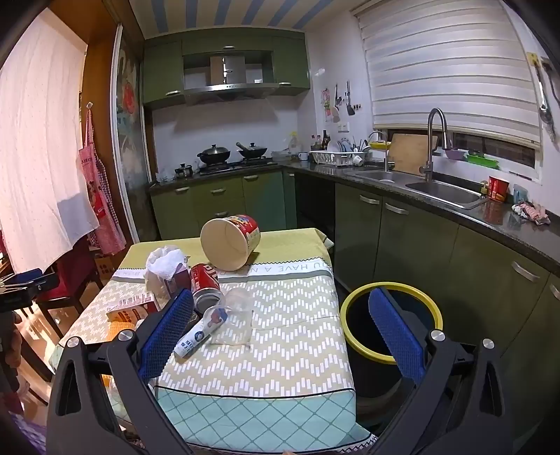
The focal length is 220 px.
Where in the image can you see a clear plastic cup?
[238,315]

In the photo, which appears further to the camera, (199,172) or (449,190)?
(199,172)

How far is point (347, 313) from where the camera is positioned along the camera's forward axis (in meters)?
0.434

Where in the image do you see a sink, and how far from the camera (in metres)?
(441, 191), 0.787 metres

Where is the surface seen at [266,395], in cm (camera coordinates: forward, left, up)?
(22.6, 1.5, -21.8)

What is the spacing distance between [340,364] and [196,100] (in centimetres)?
240.4

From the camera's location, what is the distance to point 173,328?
83 millimetres

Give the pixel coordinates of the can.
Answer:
(205, 284)

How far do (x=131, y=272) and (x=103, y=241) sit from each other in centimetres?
96.7

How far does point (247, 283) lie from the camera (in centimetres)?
46.9

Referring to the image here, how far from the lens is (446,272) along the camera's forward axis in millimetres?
620

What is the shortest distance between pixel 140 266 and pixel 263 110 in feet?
7.537

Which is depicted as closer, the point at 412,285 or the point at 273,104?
the point at 412,285

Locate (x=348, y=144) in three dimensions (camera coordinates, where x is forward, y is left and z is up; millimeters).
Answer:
(1773, -640, 779)

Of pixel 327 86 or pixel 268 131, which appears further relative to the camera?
pixel 268 131

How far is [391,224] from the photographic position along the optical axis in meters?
0.889

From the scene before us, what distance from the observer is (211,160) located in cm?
199.9

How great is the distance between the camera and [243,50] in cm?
162.1

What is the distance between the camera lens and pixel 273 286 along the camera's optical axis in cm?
45.1

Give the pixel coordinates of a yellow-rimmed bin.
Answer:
(392, 291)

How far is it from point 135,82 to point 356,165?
2110mm
